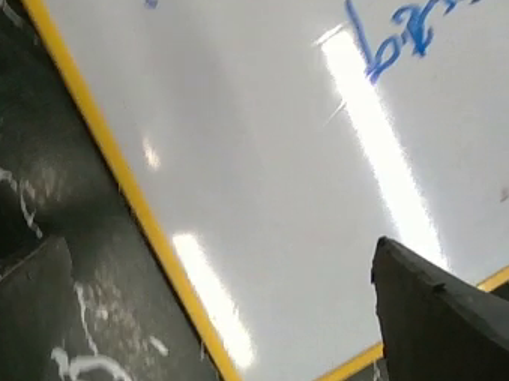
<question>am I lined up on the writing @ (412,17) to within 0.03m</question>
<answer>no</answer>
<question>tool tip to the whiteboard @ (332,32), distance please
I need it in metres. No need to be exact. Digits only.</question>
<answer>0.12</answer>
<question>Measured only along the gripper's pointing direction, how far away from the fingertips is the writing @ (412,17) in metres? No need to be exact. Digits only.</question>
<answer>0.12</answer>
